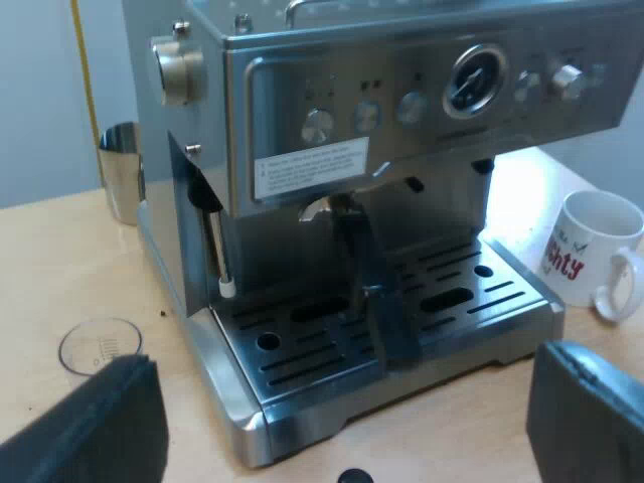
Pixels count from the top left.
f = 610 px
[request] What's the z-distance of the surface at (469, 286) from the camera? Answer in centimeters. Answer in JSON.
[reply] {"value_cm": 56.0}
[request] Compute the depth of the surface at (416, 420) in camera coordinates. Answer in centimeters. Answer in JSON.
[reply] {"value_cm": 51.1}
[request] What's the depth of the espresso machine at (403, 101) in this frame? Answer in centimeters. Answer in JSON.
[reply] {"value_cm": 33.9}
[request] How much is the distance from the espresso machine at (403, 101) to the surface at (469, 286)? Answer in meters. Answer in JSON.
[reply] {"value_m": 0.263}
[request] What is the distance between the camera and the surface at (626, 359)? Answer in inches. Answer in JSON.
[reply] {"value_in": 22.9}
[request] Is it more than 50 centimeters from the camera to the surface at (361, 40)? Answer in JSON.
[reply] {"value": false}
